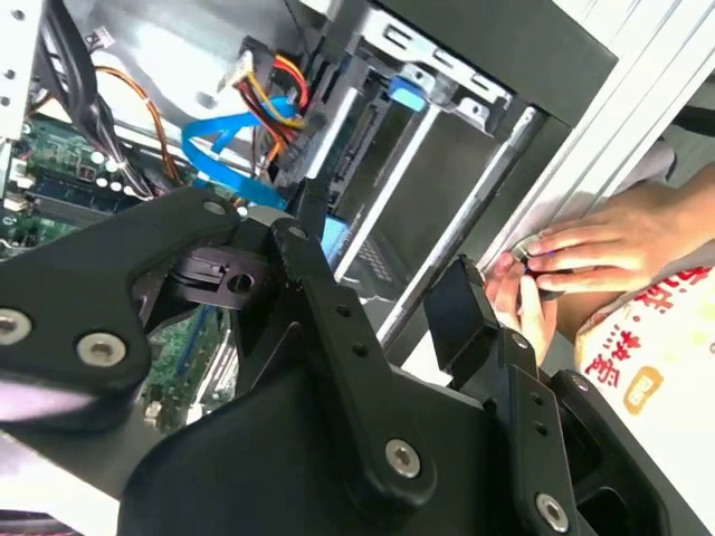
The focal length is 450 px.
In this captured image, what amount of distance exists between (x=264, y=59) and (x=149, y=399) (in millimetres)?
357

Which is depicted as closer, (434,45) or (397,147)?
(434,45)

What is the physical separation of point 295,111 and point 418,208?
103 mm

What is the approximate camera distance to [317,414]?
72 mm

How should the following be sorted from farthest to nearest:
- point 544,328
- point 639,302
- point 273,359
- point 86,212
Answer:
point 639,302 → point 544,328 → point 86,212 → point 273,359

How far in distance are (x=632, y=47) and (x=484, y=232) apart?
30.5 cm

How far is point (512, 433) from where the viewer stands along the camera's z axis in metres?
0.078

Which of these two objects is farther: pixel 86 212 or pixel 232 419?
pixel 86 212

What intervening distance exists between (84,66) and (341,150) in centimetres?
11.6

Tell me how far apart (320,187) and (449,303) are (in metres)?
0.057

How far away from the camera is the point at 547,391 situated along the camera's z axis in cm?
9.5

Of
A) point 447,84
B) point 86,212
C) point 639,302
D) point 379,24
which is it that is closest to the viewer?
point 379,24

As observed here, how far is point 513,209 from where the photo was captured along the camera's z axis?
0.769 ft

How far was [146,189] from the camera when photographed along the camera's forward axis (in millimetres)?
275

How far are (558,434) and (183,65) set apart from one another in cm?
32.1

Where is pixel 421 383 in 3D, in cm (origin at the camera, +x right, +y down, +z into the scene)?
(1.3, 2.4, 8.9)

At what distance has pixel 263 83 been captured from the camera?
0.199m

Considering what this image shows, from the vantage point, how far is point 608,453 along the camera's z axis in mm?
95

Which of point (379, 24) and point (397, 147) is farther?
point (397, 147)

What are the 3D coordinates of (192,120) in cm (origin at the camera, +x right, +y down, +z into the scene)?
(-12.0, -10.8, 32.7)

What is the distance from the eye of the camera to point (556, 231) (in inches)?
18.34

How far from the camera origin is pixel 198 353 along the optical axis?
387 millimetres

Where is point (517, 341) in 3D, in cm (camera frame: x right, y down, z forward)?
(4.4, 2.0, 11.9)
